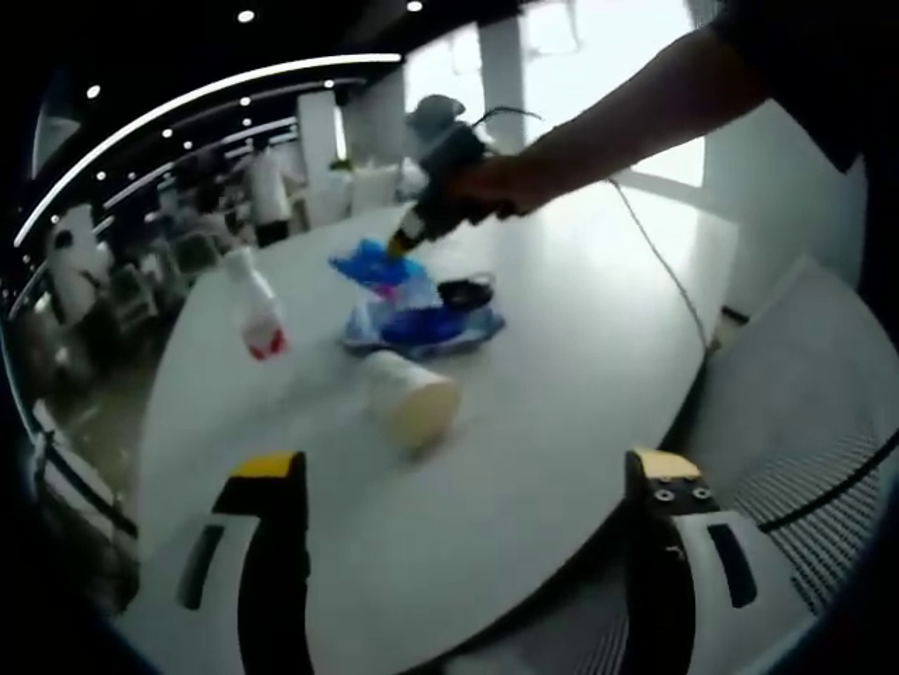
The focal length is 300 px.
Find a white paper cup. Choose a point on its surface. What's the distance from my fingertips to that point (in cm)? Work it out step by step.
Where the fingertips would meet: at (455, 445), depth ≈ 12.4 cm
White paper cup: at (413, 401), depth ≈ 22.5 cm
Forward = object depth - fingertip depth = 22.5 - 12.4 = 10.1 cm
Right of the fingertips ≈ -3.5 cm
Down from the fingertips ≈ 0.5 cm
Total distance = √(forward² + right² + down²) = √(10.1² + (-3.5)² + 0.5²) = 10.7 cm
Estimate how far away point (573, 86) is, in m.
1.81
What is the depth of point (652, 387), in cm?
28.2
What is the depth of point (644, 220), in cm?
90.0
